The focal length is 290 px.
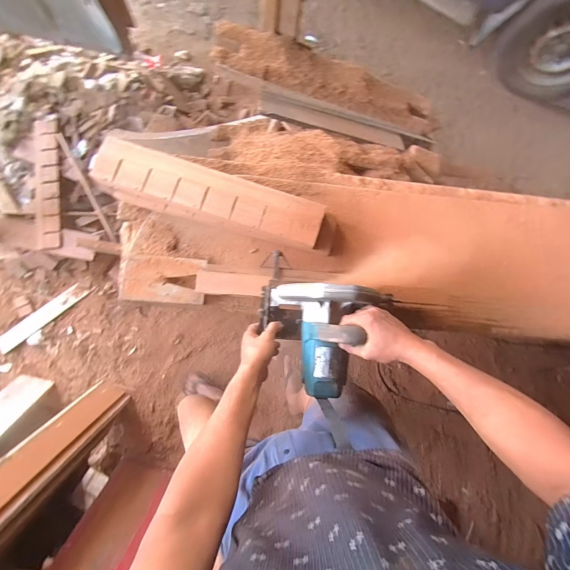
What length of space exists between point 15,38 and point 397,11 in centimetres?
205.7

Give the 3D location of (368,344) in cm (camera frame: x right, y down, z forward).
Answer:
(14.0, 10.0, 49.3)

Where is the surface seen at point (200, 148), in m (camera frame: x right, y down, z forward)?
(-0.340, -0.547, 1.178)

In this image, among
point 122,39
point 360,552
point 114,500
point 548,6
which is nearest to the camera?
point 360,552

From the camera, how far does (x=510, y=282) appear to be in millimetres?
787

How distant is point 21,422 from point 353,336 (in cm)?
134.9

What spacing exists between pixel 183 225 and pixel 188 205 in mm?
93

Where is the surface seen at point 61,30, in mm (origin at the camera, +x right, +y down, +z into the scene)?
(-911, -1037, 1192)

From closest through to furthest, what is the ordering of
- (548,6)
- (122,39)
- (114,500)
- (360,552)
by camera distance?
(360,552)
(114,500)
(122,39)
(548,6)

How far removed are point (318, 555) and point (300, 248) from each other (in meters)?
0.579

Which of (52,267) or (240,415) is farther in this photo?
(52,267)

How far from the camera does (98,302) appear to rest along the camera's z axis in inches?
51.66

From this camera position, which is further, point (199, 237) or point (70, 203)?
point (70, 203)

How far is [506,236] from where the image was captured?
0.798 m

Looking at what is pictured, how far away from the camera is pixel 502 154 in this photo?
1.900 meters

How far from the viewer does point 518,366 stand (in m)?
1.467

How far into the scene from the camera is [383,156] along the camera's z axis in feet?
3.044

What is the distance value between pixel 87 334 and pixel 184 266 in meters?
0.856

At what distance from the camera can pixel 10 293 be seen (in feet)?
4.216

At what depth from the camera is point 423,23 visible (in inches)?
70.21

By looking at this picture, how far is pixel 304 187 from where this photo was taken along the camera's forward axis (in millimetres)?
821

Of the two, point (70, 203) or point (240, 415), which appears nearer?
point (240, 415)

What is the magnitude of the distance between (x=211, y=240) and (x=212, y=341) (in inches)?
26.94
